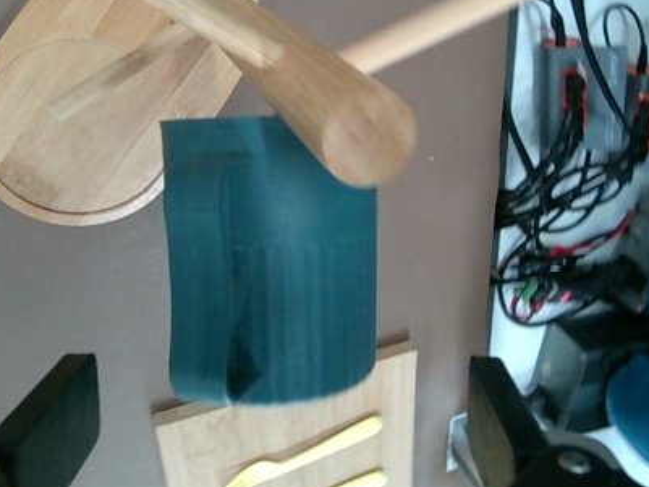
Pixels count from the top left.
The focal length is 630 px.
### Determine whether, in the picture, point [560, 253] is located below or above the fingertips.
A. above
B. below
A

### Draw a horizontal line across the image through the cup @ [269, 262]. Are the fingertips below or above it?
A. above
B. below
B

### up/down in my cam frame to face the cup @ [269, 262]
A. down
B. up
B

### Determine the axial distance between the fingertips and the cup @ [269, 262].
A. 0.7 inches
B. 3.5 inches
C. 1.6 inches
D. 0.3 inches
C

